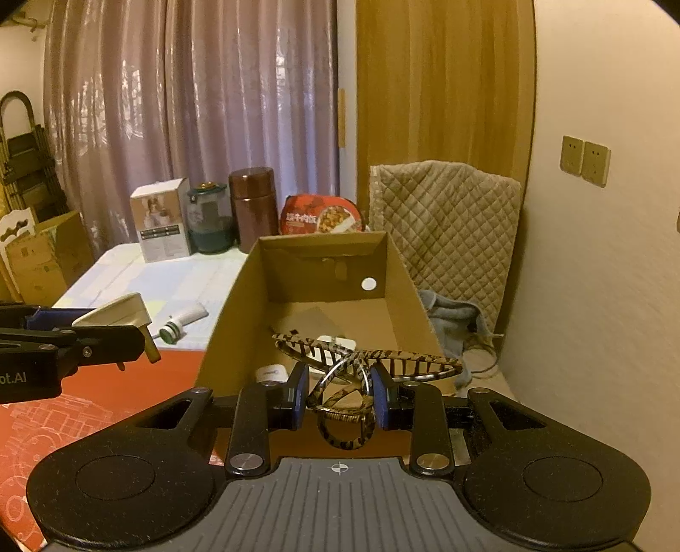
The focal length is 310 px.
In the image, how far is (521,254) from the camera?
85.2cm

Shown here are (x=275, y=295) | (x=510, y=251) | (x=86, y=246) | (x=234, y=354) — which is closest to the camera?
(x=234, y=354)

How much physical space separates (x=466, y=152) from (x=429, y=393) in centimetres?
81.8

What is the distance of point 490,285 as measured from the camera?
0.833 meters

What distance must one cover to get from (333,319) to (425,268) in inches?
15.30

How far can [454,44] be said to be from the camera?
22.34 inches

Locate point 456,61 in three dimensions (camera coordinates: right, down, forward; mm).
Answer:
(291, -581, 594)

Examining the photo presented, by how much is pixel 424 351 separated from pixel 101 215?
2.037 meters

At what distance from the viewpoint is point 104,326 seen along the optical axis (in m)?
0.123

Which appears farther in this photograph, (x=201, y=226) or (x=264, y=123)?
(x=264, y=123)

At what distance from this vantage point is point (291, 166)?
147.3 cm

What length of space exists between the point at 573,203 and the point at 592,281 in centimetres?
19.3

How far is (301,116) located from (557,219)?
4.040 feet

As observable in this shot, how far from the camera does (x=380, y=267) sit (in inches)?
20.90

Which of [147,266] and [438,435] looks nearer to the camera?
[438,435]

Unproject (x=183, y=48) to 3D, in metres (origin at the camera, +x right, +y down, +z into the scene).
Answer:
(-0.771, -1.222, 1.076)

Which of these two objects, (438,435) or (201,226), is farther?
(201,226)

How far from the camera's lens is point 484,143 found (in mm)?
715

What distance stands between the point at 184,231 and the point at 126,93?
1.291 m

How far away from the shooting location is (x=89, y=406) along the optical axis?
343 mm

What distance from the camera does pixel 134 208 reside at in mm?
634

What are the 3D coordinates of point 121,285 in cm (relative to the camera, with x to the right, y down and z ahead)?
(-51.5, -2.2, 62.7)

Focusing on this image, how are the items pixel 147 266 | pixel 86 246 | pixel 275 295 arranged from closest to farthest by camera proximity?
pixel 275 295 → pixel 147 266 → pixel 86 246
